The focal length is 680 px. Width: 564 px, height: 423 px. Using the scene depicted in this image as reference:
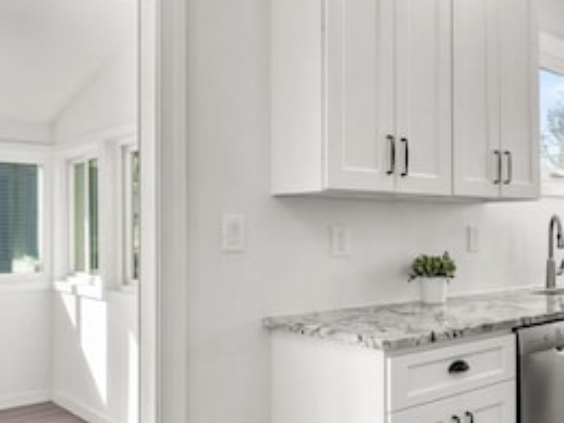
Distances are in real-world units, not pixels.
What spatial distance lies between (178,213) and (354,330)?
26.9 inches

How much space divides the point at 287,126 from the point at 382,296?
0.88m

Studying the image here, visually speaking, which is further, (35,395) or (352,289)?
(35,395)

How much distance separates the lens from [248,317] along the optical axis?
98.9 inches

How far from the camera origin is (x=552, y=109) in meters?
3.79

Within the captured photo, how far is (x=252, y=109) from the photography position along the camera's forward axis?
2527 millimetres

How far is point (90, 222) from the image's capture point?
5.41m

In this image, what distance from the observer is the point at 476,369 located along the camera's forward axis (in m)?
2.27

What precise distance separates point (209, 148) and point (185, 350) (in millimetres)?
672

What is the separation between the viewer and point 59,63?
503 cm

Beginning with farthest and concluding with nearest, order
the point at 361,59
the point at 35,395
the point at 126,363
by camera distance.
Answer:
1. the point at 35,395
2. the point at 126,363
3. the point at 361,59

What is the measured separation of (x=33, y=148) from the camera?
587 cm

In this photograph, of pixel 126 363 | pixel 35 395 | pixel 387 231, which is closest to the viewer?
pixel 387 231

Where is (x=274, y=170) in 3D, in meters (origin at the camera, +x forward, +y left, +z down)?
(2.55, 0.01, -0.15)

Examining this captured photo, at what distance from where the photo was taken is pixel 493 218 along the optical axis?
11.0ft

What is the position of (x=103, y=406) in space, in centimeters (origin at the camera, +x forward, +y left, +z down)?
(478, 109, 125)

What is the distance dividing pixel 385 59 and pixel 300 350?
1067mm

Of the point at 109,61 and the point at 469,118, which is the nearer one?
the point at 469,118

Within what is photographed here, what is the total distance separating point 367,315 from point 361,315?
3 cm

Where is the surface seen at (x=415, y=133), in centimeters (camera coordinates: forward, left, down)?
(252, -50, -29)

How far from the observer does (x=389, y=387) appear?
2041 mm

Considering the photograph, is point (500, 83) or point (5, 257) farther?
point (5, 257)

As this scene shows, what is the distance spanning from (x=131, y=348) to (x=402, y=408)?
2705 mm
